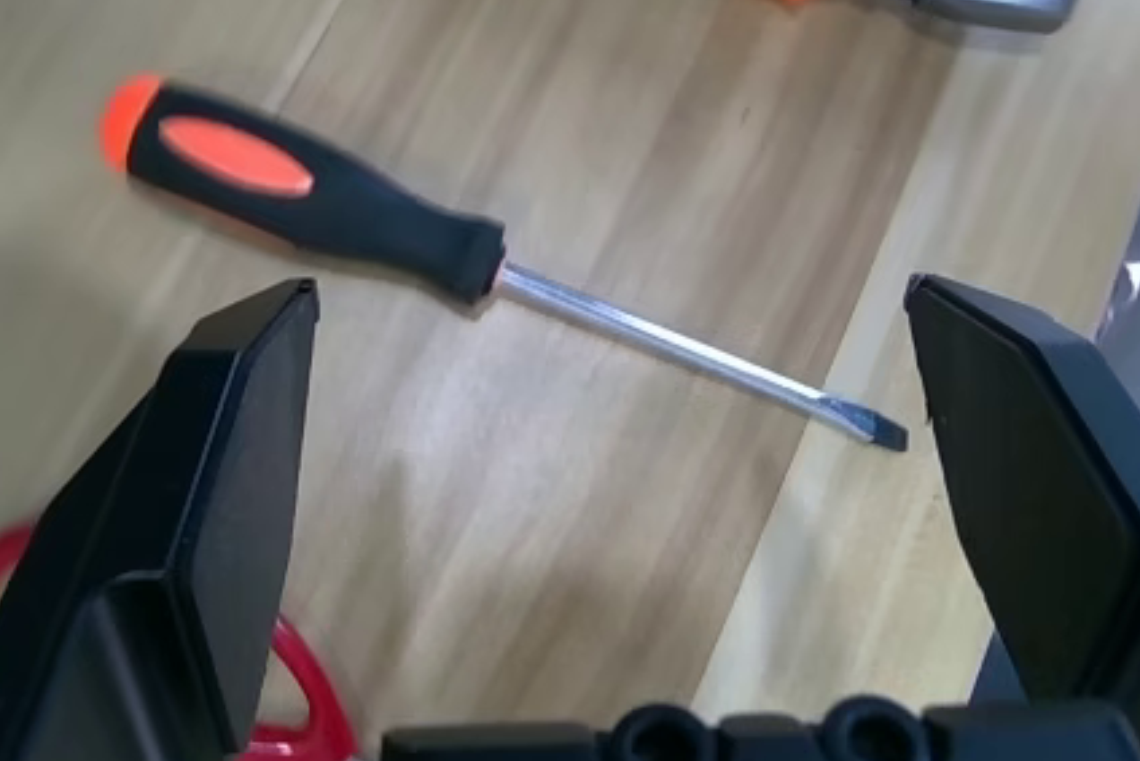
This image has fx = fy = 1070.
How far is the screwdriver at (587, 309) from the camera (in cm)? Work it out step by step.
Actual size ~ 19.1 cm
Edges: (109, 108), (904, 443)
Size in pixels = sqrt((904 - 109)**2 + (443 - 108)**2) = 863 px
Depth = focal length * actual size / size in pixels = 1070 * 19.1 / 863 = 23.7 cm
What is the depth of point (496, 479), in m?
0.238
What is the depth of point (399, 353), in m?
0.245
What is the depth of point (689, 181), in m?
0.249
